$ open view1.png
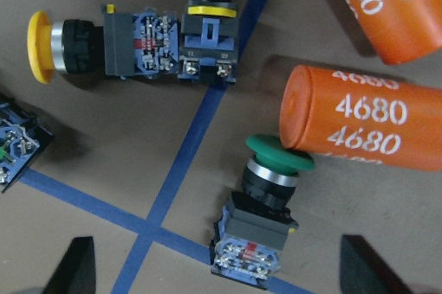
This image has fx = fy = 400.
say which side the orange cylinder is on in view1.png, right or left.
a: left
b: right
b
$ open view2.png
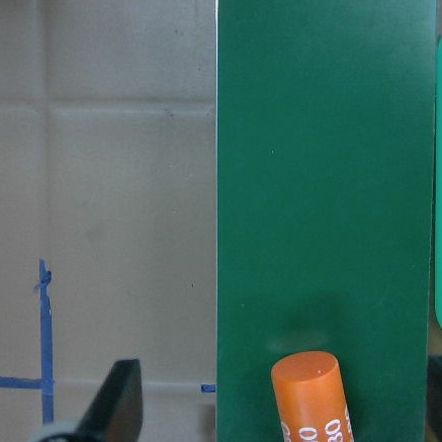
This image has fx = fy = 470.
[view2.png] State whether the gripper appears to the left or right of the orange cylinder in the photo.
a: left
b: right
a
